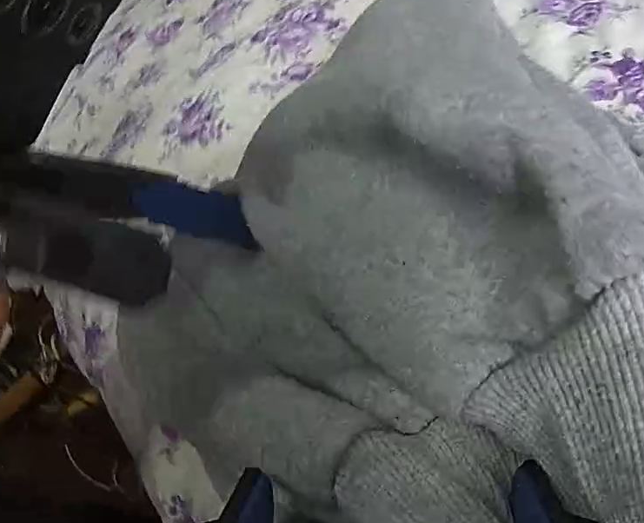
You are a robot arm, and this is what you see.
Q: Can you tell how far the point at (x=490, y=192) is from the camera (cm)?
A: 13.1 cm
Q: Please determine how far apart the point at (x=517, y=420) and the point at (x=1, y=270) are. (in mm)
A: 118 mm
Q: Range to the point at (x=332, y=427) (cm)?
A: 12.6 cm
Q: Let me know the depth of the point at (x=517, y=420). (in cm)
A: 10.4 cm
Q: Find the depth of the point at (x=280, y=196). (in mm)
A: 174 mm
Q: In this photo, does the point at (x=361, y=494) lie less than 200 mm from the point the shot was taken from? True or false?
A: true
